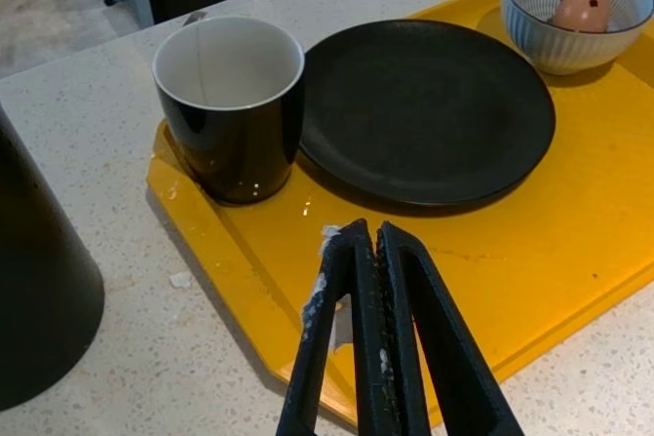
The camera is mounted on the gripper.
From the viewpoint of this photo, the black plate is 19.4 inches away.
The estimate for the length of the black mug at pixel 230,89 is 4.7 inches.
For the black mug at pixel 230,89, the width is 3.3 inches.
